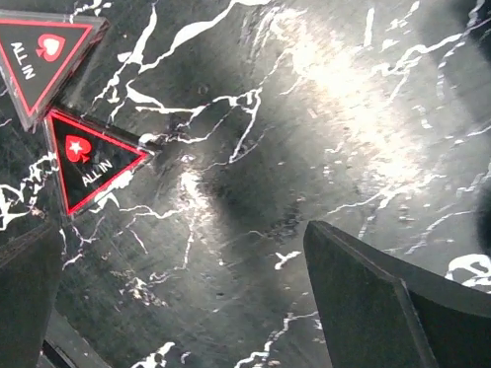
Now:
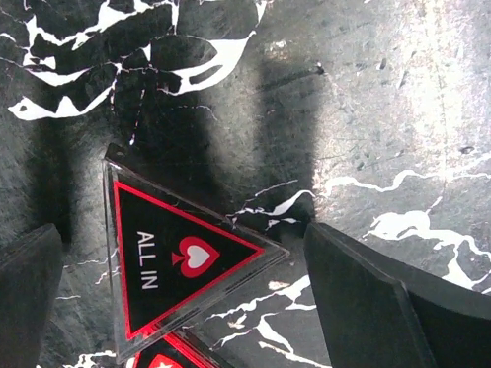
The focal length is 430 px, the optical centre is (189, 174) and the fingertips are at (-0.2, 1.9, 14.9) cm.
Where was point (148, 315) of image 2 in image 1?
[36, 95]
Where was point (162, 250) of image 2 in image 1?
[30, 50]
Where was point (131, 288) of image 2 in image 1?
[20, 81]
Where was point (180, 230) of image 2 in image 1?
[36, 34]
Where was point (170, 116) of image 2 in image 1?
out of view
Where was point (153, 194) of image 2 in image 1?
[12, 18]
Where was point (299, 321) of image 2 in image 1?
[153, 78]
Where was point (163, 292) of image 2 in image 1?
[39, 77]
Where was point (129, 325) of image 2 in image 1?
[27, 106]
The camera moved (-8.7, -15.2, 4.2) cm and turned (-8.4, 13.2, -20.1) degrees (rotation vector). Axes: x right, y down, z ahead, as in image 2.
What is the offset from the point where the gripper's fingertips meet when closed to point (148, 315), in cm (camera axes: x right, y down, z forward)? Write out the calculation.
Same point in image 1: (36, 95)
Lens distortion: small
Without the rotation = (36, 95) rotated by (8.4, -13.2, 20.1) degrees = (-41, -61)
Disparity in y = -61 - 315 = -376 px
Pixels from centre = -61 - 174 = -235 px
Depth = (focal length * move down - pixels from centre * move ahead) / disparity = (430 * (-15.2) - (-235) * 4.2) / (-376) = (-6536 - (-987)) / (-376) = -5549 / (-376) = 14.8 cm
Right of the camera = (x - centre x) * depth / focal length = (148 - 189) * 14.8 / 430 = -1.4 cm
Down from the camera = (y - centre y) * depth / focal length = (315 - 174) * 14.8 / 430 = 4.9 cm
From the fingertips = (right, down, depth) - fingertips = (-1.4, 4.9, 14.8) - (-0.2, 1.9, 14.9) = (-1.2, 3.0, -0.1) cm
Would the fingertips close on that exact spot? no
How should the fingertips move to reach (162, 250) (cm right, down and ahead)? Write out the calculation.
Same point in image 1: (30, 50)
Lens distortion: small
Without the rotation = (30, 50) rotated by (8.4, -13.2, 20.1) degrees = (-32, -116)
Disparity in y = -116 - 250 = -366 px
Pixels from centre = -116 - 174 = -290 px
Depth = (focal length * move down - pixels from centre * move ahead) / disparity = (430 * (-15.2) - (-290) * 4.2) / (-366) = (-6536 - (-1218)) / (-366) = -5318 / (-366) = 14.5 cm
Right of the camera = (x - centre x) * depth / focal length = (162 - 189) * 14.5 / 430 = -0.9 cm
Down from the camera = (y - centre y) * depth / focal length = (250 - 174) * 14.5 / 430 = 2.6 cm
From the fingertips = (right, down, depth) - fingertips = (-0.9, 2.6, 14.5) - (-0.2, 1.9, 14.9) = (-0.7, 0.7, -0.4) cm
Would the fingertips close on that exact spot? yes
